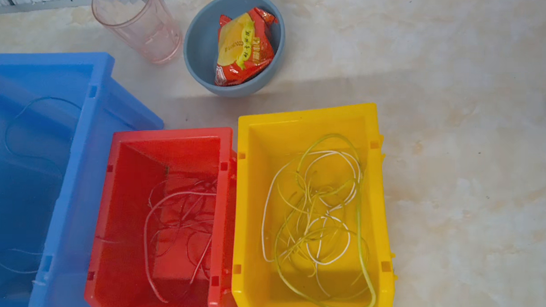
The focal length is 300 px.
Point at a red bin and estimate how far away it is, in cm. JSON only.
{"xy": [160, 295], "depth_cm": 31.5}
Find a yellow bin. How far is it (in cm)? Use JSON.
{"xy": [276, 136], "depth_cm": 27.7}
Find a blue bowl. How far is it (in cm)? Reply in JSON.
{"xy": [234, 4], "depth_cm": 35.0}
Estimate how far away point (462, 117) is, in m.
0.312
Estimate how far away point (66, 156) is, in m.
0.375
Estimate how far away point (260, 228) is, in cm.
27.7
